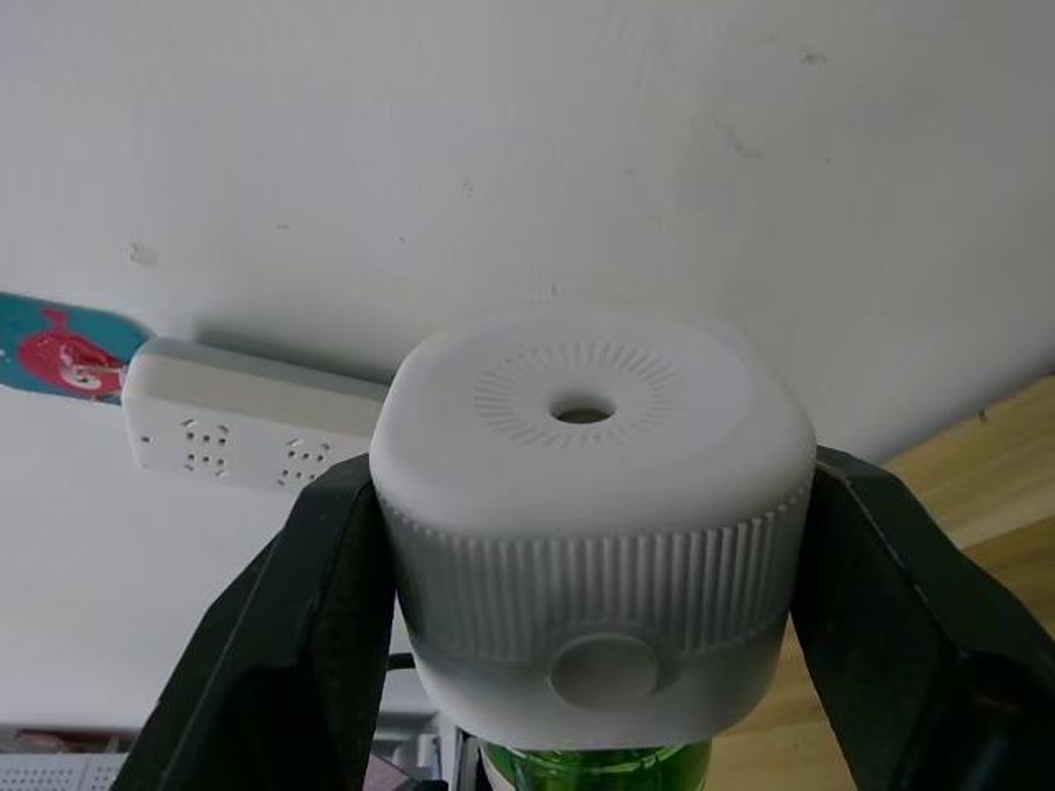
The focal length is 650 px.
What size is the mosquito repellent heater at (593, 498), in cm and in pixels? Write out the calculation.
Real span ≈ 6.2 cm
Edge pixels: (593, 312), (593, 747)
Span in pixels = 747 − 312 = 435 px
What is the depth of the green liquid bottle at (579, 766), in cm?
9.5
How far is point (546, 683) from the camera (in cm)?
7.7
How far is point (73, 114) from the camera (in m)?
0.203
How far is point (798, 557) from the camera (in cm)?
8.6
